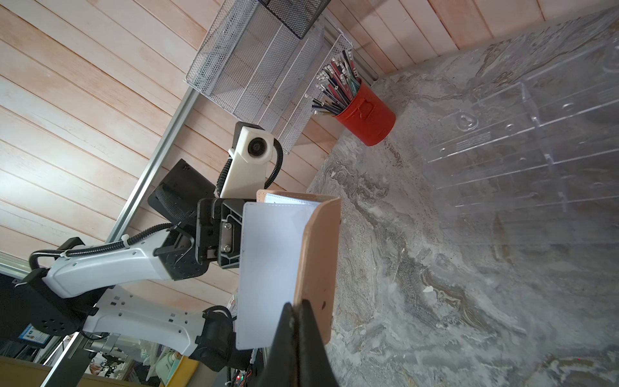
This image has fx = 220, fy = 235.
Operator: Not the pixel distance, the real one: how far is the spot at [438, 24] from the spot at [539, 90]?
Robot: About 26.4 cm
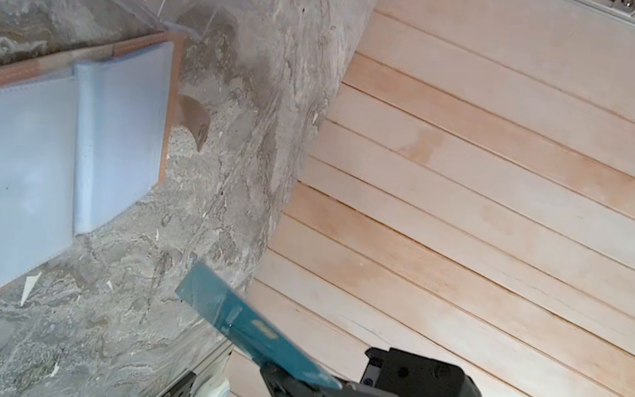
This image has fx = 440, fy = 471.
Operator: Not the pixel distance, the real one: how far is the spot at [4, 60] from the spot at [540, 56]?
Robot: About 77.0 cm
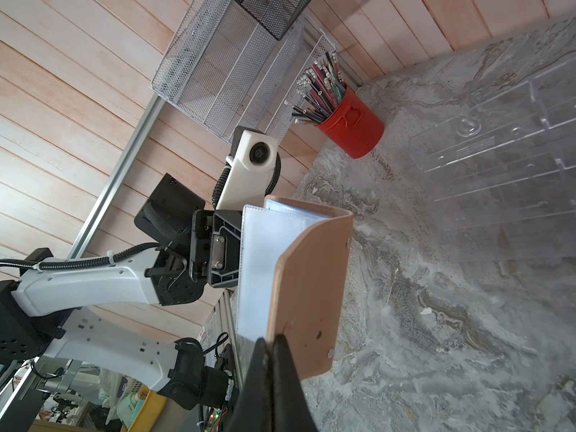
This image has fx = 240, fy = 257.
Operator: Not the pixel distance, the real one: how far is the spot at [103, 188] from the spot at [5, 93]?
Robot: About 26.4 cm
